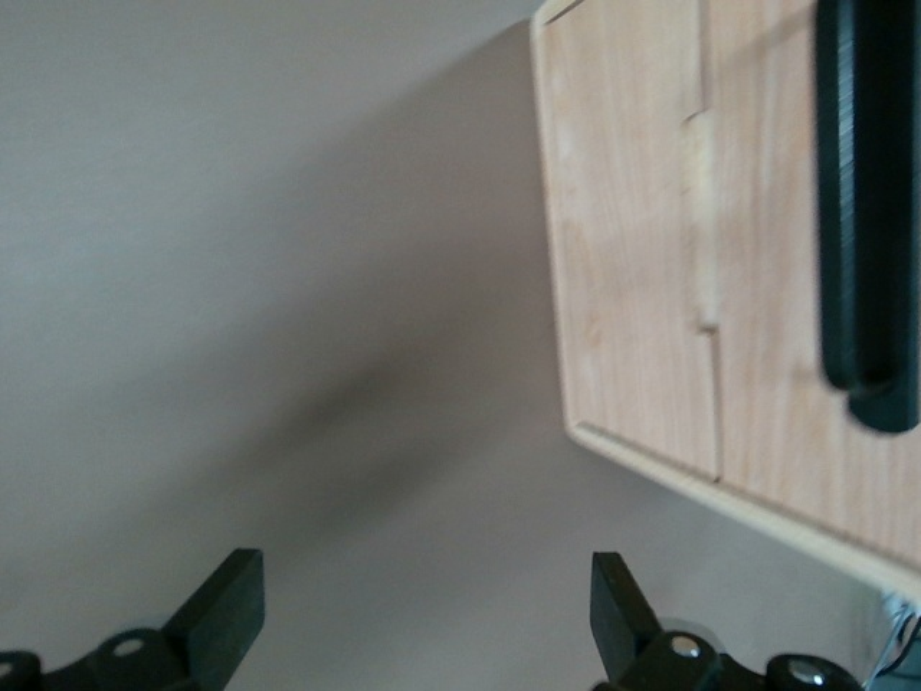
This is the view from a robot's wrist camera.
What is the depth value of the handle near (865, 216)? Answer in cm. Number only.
22.1

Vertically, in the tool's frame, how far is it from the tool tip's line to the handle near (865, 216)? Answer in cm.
9.6 up

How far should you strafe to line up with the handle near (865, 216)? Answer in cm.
17.2 to the right

